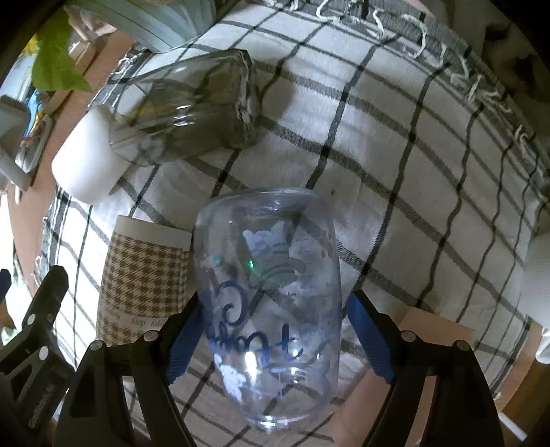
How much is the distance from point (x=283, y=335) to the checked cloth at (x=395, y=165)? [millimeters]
135 mm
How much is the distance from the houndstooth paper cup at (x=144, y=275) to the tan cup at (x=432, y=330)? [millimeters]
160 mm
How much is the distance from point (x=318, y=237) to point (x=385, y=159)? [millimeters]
98 mm
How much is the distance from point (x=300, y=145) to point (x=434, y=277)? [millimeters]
143 mm
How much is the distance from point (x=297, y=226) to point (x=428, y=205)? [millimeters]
121 mm
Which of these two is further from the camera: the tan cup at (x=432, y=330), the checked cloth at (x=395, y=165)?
the checked cloth
